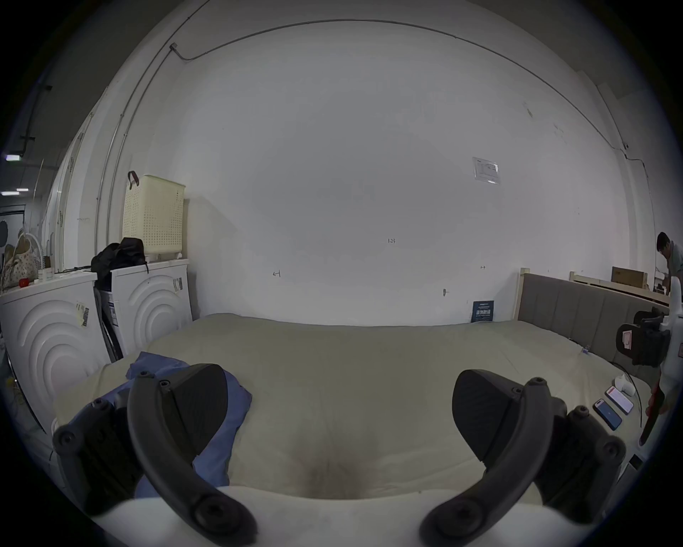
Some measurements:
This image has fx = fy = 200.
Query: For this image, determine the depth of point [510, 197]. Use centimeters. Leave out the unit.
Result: 99.5
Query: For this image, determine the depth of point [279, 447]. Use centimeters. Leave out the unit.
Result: 30.1
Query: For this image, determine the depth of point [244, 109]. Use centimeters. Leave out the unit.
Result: 98.9
